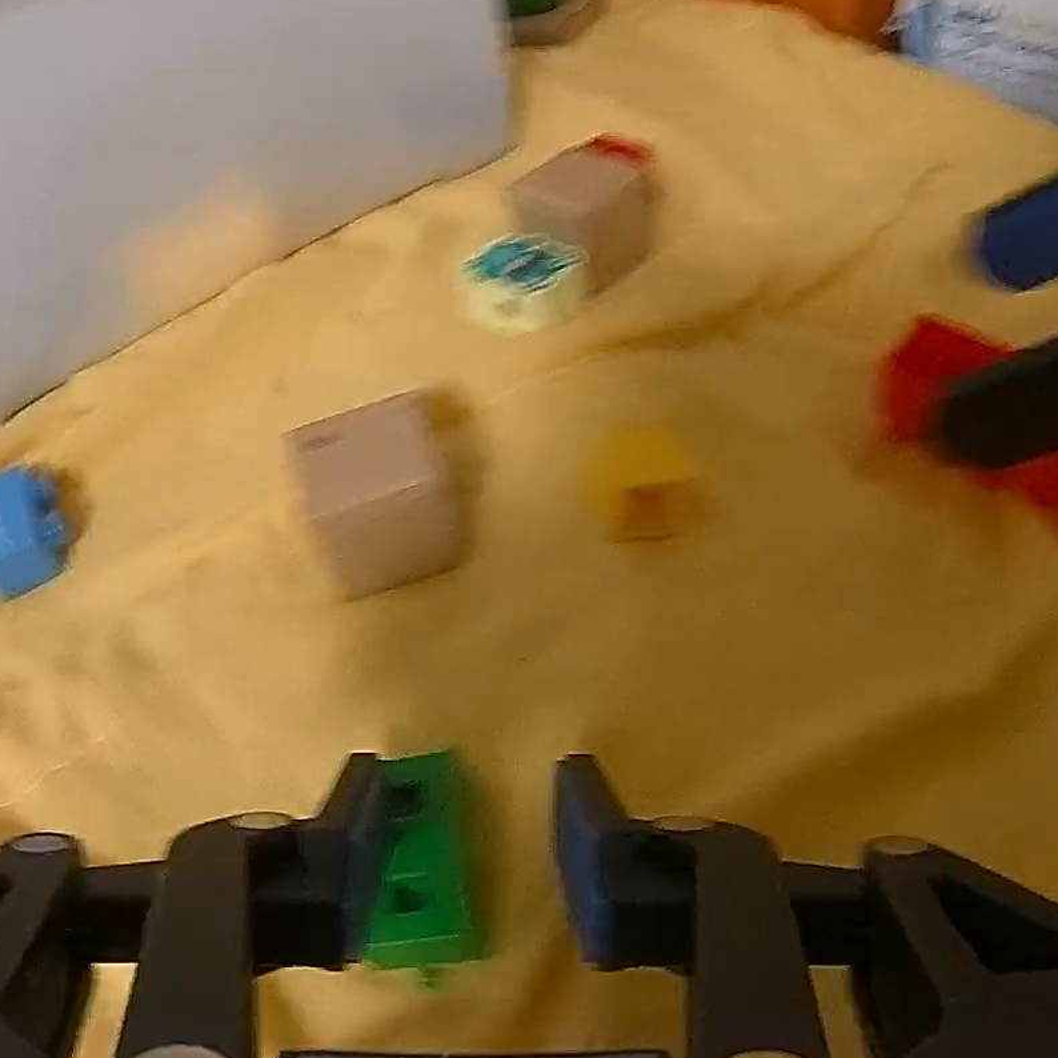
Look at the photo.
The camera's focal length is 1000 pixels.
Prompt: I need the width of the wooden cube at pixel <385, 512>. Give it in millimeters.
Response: 30 mm

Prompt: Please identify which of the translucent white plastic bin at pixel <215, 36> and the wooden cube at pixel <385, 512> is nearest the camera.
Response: the wooden cube

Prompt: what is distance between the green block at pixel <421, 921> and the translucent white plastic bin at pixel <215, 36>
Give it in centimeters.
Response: 23.8 cm

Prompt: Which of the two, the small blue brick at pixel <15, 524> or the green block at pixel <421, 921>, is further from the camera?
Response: the small blue brick

